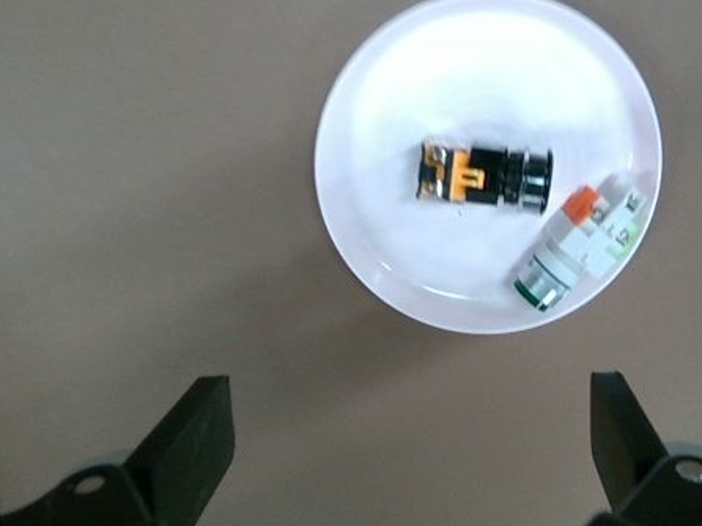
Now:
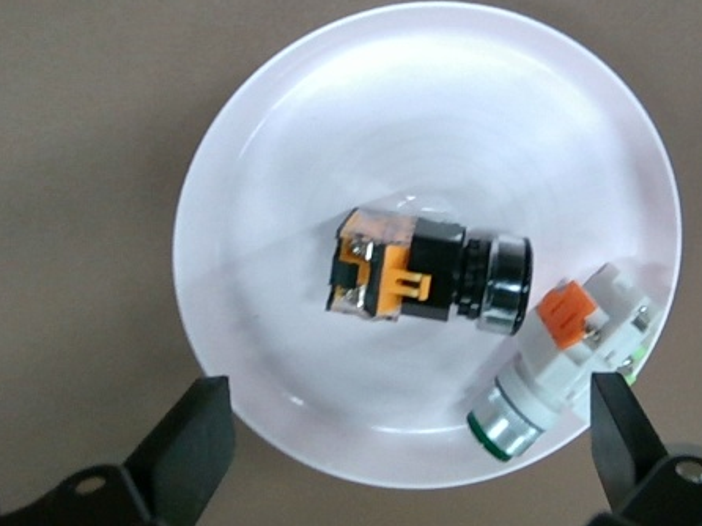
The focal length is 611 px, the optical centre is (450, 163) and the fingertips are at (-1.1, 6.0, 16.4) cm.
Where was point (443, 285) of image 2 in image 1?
[492, 180]
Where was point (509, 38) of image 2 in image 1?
[534, 14]
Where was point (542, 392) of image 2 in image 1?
[564, 257]
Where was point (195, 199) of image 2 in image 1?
[327, 133]
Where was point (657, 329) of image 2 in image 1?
[645, 218]
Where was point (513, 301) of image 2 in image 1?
[539, 190]
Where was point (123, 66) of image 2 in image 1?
[276, 49]
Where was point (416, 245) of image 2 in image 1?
[474, 153]
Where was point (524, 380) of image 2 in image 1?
[552, 250]
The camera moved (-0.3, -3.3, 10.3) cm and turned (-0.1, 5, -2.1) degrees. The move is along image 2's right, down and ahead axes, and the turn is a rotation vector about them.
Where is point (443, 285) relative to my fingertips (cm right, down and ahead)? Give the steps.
Same point in image 1: (492, 180)
Lens distortion: small
Without the rotation = (492, 180) rotated by (0.1, -5, 2.1) degrees = (438, 179)
Parallax in y = 179 − 285 = -106 px
Pixels from centre = 179 − 163 = 16 px
Depth = (focal length × move down − pixels from centre × move ahead) ÷ parallax = (611 × (-3.3) − 16 × 10.3) ÷ (-106) = (-2016.3 − 164.8) ÷ (-106) = -2181.1 ÷ (-106) = 20.6 cm
Right of the camera = (x − centre x) × depth ÷ focal length = (443 − 450) × 20.6 ÷ 611 = -0.2 cm
Down from the camera = (y − centre y) × depth ÷ focal length = (285 − 163) × 20.6 ÷ 611 = 4.1 cm
From the fingertips = (right, down, depth) − fingertips = (-0.2, 4.1, 20.6) − (-1.1, 6.0, 16.4) = (0.9, -1.9, 4.2) cm
Between the fingers? no
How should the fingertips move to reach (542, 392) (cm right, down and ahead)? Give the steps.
Same point in image 1: (564, 257)
Lens distortion: small
Without the rotation = (564, 257) rotated by (0.1, -5, 2.1) degrees = (506, 258)
Parallax in y = 258 − 392 = -134 px
Pixels from centre = 258 − 163 = 95 px
Depth = (focal length × move down − pixels from centre × move ahead) ÷ parallax = (611 × (-3.3) − 95 × 10.3) ÷ (-134) = (-2016.3 − 978.5) ÷ (-134) = -2994.8 ÷ (-134) = 22.3 cm
Right of the camera = (x − centre x) × depth ÷ focal length = (542 − 450) × 22.3 ÷ 611 = 3.4 cm
Down from the camera = (y − centre y) × depth ÷ focal length = (392 − 163) × 22.3 ÷ 611 = 8.4 cm
From the fingertips = (right, down, depth) − fingertips = (3.4, 8.4, 22.3) − (-1.1, 6.0, 16.4) = (4.5, 2.4, 5.9) cm
Between the fingers? no
